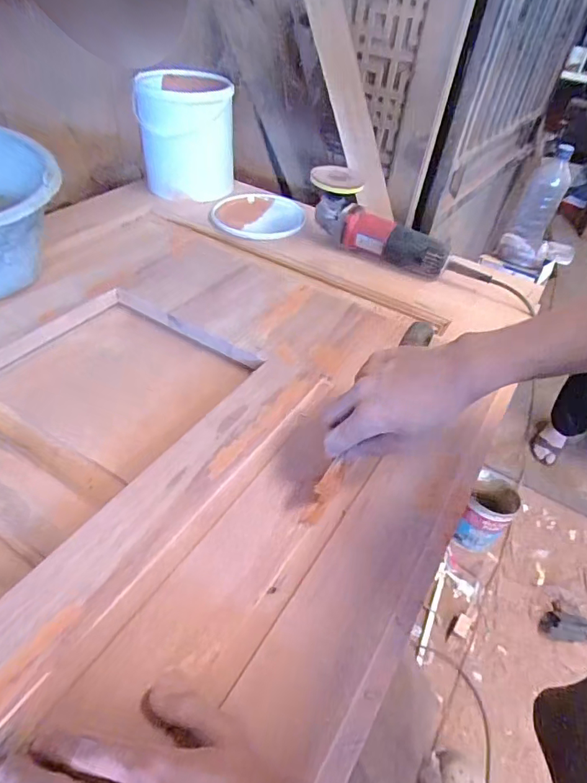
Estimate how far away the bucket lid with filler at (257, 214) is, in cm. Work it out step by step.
Endpoints: (209, 217), (305, 217)
Actual size ~ 18.4 cm
Size in the image = 305 - 209 = 96 px
Focal length ~ 460 px
Depth = focal length * actual size / size in the image = 460 * 18.4 / 96 = 88.2 cm
